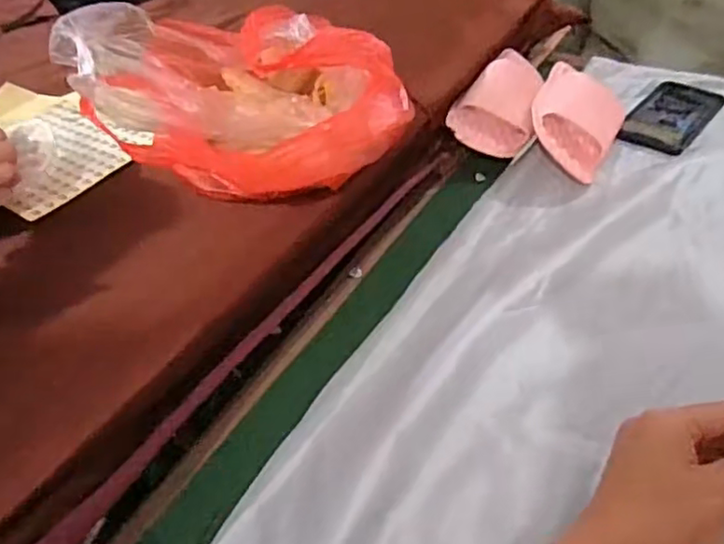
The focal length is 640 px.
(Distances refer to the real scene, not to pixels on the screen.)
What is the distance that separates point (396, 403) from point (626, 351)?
0.21m

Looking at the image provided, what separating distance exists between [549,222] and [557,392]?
21.8 cm

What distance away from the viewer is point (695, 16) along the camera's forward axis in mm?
1617

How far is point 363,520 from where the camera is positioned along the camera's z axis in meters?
0.43

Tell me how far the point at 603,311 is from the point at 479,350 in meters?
0.13

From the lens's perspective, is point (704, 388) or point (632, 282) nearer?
point (704, 388)

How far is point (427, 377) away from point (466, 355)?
0.04 metres

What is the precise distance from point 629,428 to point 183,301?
0.31 metres

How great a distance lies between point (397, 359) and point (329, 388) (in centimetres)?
6.0

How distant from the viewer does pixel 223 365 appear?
18.04 inches

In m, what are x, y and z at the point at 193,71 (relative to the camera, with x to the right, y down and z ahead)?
(-0.159, -0.190, 0.596)

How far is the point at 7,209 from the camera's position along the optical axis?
20.97 inches

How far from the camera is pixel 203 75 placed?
60.5 cm

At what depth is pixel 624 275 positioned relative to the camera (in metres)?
0.62

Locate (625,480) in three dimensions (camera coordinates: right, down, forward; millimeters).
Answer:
(146, 116, 369)

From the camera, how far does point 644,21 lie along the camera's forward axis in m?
1.71

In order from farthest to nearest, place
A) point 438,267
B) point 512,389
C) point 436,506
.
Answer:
point 438,267, point 512,389, point 436,506

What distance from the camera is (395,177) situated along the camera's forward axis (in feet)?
2.08

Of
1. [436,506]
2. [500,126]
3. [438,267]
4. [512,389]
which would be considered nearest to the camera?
[436,506]

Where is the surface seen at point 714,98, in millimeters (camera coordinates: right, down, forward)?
(448, -222, 861)

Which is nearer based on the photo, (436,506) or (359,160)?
(436,506)

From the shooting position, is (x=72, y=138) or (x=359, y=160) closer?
(x=359, y=160)

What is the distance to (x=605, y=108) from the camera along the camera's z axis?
0.75 metres
